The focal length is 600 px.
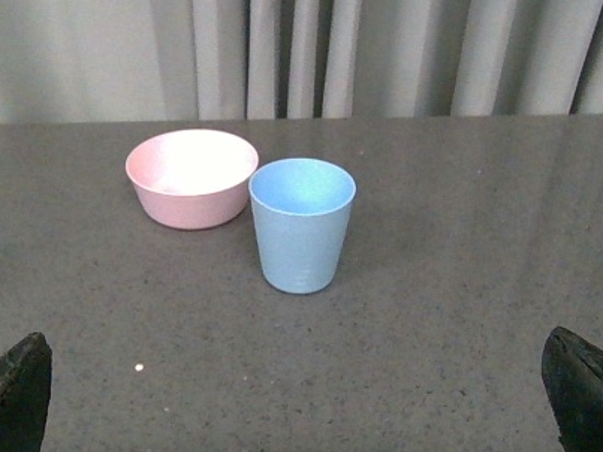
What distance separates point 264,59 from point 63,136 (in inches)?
9.69

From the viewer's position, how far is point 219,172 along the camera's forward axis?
0.59 m

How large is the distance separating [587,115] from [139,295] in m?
0.58

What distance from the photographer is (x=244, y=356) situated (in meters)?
0.40

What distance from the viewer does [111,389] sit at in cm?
37.3

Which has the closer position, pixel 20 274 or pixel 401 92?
pixel 20 274

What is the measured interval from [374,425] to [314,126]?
1.359 feet

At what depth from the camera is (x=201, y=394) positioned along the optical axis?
14.77 inches

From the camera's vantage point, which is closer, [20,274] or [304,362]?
[304,362]

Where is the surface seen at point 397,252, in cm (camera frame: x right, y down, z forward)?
(7.9, 2.2, 50.7)

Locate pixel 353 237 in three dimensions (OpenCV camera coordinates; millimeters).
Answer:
(44, 10, 522)

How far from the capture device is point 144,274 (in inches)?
18.41

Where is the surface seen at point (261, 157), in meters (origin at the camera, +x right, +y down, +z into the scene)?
(-0.044, -0.073, 0.636)

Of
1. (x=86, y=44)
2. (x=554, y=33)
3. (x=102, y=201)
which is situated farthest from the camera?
(x=554, y=33)

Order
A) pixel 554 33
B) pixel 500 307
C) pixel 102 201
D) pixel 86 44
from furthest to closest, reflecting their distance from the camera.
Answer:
pixel 554 33 → pixel 86 44 → pixel 102 201 → pixel 500 307

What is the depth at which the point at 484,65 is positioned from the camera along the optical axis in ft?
2.31

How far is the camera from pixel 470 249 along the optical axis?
515mm

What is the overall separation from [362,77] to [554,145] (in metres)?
0.23

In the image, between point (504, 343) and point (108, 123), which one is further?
point (108, 123)

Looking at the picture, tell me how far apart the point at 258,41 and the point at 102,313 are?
364 mm

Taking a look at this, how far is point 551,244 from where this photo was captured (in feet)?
1.72

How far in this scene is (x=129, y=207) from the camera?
54.7cm

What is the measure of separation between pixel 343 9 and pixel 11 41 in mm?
376
